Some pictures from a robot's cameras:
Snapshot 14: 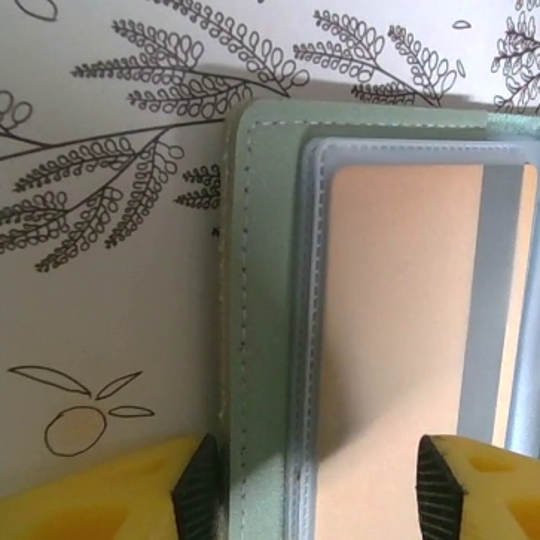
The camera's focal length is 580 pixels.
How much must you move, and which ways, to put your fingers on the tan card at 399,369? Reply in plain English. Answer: The TCP reaches the tan card at 399,369 after a tool-frame translation of 1.5 centimetres right, 0.6 centimetres up and 1.6 centimetres forward.
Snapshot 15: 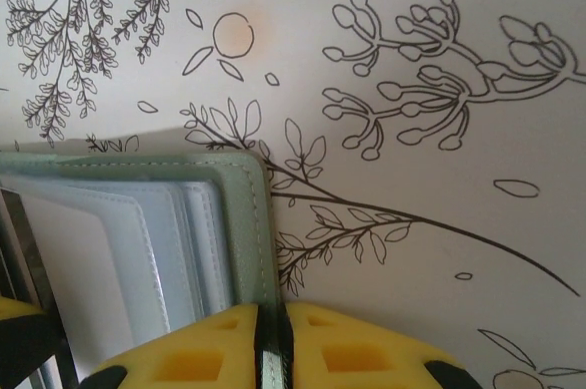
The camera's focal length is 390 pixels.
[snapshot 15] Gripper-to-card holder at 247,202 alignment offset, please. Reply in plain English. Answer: For the TCP to aim directly at the card holder at 247,202, the required in-plane correction is 0.6 centimetres left and 3.0 centimetres up.
